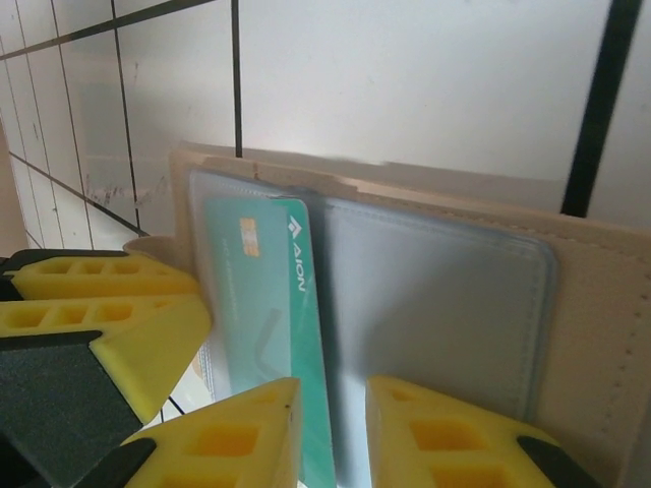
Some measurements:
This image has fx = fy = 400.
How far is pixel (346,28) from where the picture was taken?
About 90 millimeters.
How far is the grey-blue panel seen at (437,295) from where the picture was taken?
About 82 millimeters.
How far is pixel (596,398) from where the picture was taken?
About 69 millimeters.
